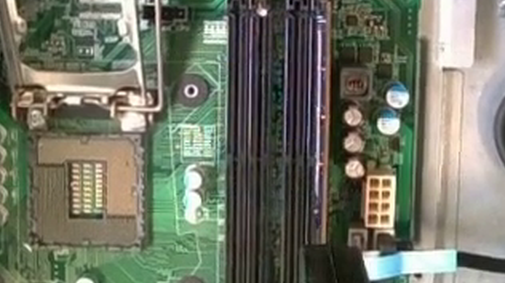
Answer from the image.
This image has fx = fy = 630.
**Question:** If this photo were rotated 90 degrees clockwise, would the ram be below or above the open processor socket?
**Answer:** Below.

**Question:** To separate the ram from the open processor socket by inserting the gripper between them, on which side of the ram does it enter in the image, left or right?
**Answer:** Left.

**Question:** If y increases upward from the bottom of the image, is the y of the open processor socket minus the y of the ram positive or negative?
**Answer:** Negative.

